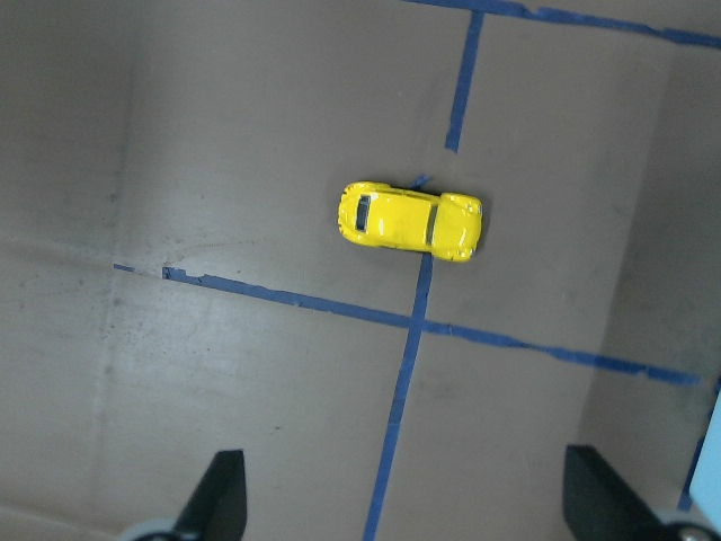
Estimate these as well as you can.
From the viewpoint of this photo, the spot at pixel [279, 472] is 0.439 m away.
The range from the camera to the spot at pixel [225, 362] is 0.431 m.
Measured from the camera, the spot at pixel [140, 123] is 0.411 m away.
